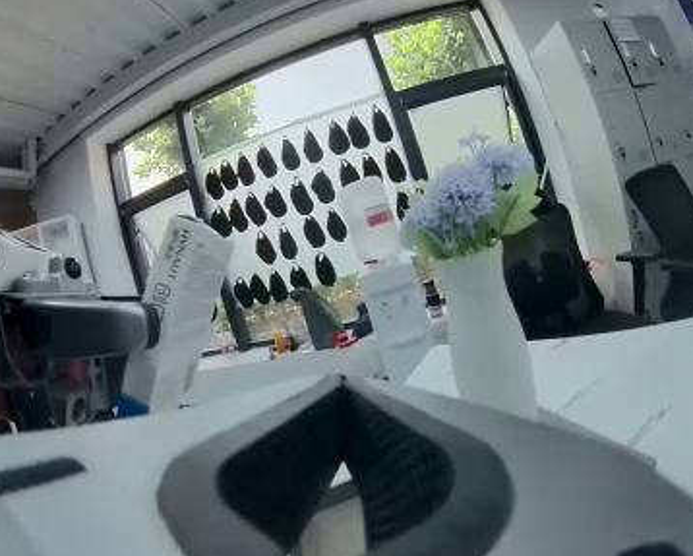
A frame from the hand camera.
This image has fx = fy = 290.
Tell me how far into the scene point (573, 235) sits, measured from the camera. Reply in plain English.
Approximately 1.14 m.
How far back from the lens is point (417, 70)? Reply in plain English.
The camera is 1.85 m from point (417, 70).
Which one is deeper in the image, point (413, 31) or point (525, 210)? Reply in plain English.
Point (413, 31), it's more distant.
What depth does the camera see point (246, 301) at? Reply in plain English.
Roughly 2.36 m.
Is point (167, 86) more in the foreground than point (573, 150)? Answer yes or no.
no
